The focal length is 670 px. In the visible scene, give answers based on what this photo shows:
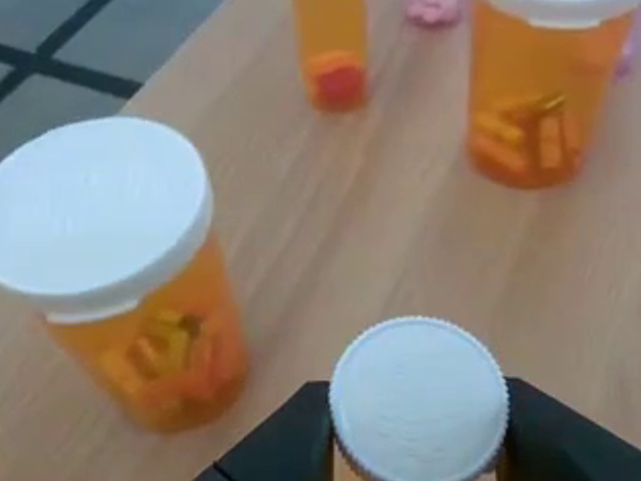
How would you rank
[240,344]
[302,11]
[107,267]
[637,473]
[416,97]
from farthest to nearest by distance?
[416,97] > [302,11] > [240,344] > [107,267] > [637,473]

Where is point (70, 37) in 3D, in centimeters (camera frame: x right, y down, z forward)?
(-72.8, -58.8, 202.0)

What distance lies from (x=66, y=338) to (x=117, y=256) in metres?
0.023

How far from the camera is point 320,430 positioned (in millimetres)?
85

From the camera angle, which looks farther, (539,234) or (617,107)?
(617,107)

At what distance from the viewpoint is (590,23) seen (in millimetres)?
161

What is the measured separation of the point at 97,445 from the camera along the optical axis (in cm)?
16.6

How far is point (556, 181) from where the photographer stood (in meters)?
0.206

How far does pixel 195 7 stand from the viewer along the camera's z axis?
2.063 meters

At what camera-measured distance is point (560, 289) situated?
18.3 cm

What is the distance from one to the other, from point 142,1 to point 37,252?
2.178 metres

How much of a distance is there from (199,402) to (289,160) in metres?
0.094

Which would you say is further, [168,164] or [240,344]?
[240,344]

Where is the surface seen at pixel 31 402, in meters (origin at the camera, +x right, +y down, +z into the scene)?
(-0.077, 0.043, 0.176)

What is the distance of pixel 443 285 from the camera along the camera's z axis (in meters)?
0.187

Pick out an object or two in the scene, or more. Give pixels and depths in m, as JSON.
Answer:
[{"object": "small white-capped orange bottle", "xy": [416, 414], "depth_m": 0.092}]

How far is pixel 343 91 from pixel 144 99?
0.075 meters

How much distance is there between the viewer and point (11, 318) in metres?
0.194
